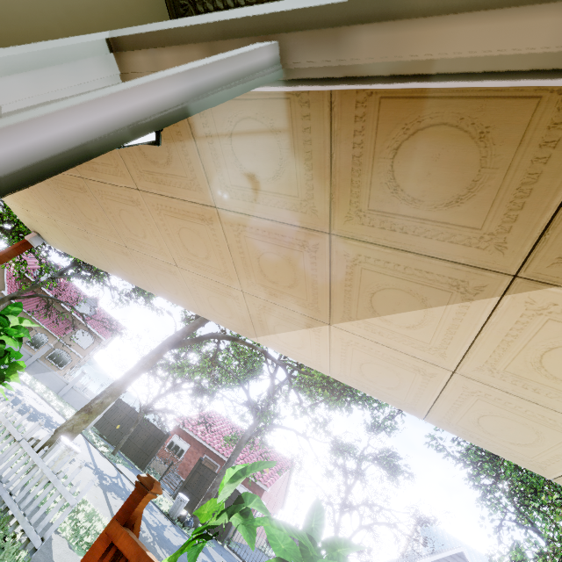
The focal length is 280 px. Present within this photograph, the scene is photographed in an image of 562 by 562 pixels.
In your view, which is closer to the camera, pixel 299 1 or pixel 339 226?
pixel 299 1

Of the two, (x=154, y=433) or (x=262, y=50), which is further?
(x=154, y=433)

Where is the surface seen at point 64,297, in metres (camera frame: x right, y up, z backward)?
(-27.08, -2.03, -35.16)

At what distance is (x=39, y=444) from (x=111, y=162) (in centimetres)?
596

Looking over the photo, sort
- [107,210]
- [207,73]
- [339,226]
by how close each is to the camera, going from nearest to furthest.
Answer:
[207,73]
[339,226]
[107,210]

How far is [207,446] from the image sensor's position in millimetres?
23922

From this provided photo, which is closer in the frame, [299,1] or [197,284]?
[299,1]

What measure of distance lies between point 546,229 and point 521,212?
0.13 m

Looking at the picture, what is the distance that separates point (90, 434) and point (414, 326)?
75.5 ft

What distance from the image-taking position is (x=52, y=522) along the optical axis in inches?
225

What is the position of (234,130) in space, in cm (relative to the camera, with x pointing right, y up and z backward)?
(-29, 92, -171)

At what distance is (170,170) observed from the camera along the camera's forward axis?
2.28 metres

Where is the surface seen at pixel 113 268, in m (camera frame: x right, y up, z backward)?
(-2.85, 0.22, -4.79)

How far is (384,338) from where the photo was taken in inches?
89.5

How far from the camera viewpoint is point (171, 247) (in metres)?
3.16

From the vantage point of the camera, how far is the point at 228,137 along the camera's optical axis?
176 cm

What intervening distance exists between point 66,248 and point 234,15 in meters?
6.44

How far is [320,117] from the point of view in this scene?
140 cm

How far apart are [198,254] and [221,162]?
124 centimetres

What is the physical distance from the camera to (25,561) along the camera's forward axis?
4.22 m

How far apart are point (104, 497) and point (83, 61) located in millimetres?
13361

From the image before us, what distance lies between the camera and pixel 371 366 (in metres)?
2.65

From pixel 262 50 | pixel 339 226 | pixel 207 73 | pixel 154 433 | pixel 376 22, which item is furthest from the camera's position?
pixel 154 433
